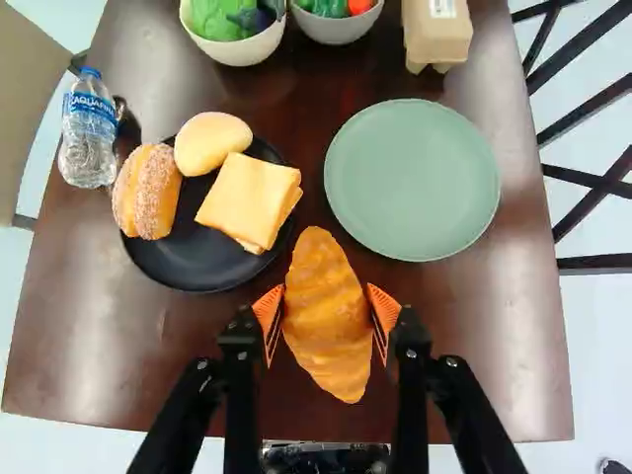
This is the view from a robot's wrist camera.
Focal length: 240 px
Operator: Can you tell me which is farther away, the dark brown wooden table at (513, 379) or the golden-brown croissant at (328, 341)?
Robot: The dark brown wooden table is further away.
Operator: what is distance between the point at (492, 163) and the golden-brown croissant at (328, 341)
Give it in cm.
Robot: Close to 36.3 cm.
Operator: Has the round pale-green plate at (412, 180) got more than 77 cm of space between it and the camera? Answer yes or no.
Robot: No
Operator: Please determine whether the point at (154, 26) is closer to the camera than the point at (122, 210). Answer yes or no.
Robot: No
